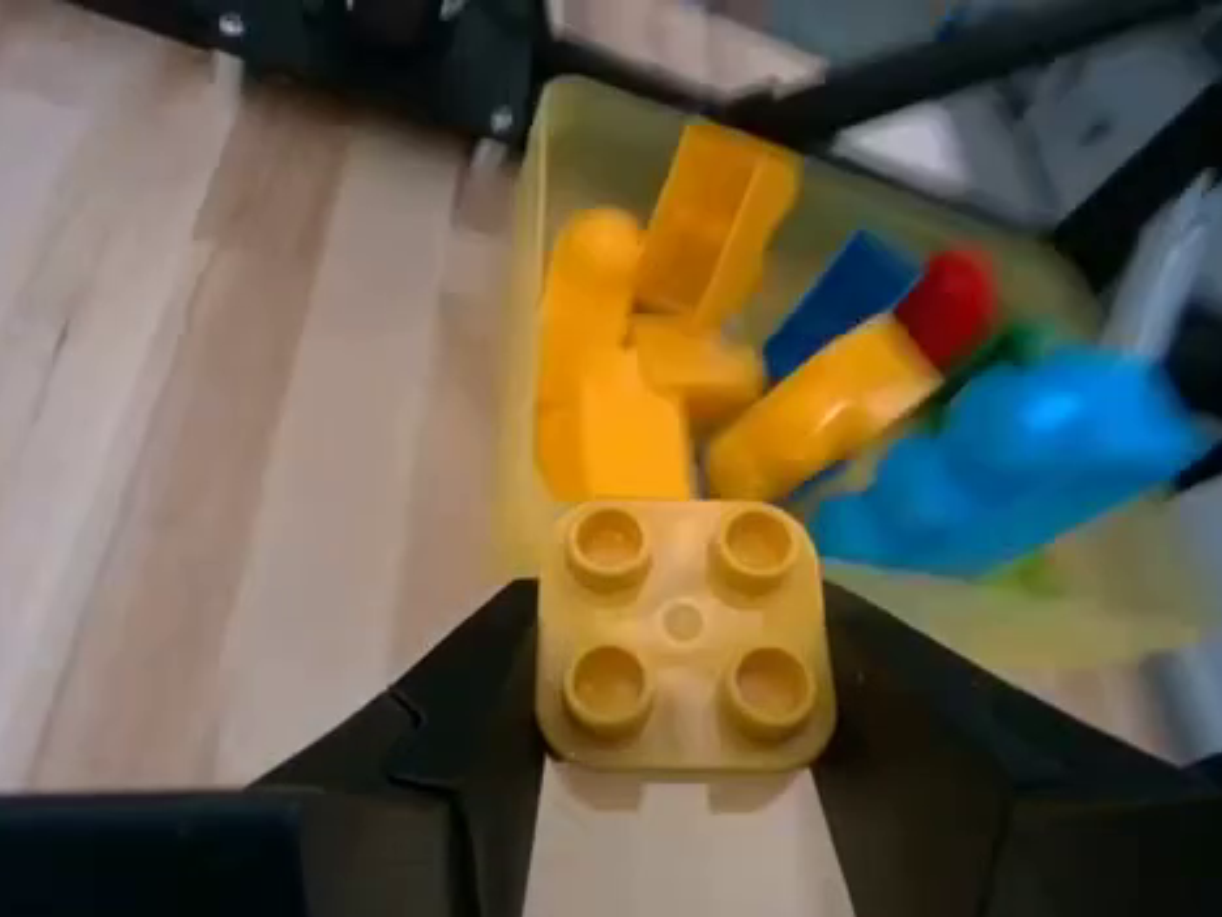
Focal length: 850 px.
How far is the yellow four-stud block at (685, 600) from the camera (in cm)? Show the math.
Physical span ~ 3.1 cm
Edges: (685, 500), (685, 772)
Span in pixels = 772 - 500 = 272 px
Distance from the camera = focal length * physical span / span in pixels = 850 * 3.1 / 272 = 9.7 cm
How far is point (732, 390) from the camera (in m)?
0.310
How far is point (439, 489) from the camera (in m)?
0.278
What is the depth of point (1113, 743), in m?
0.064
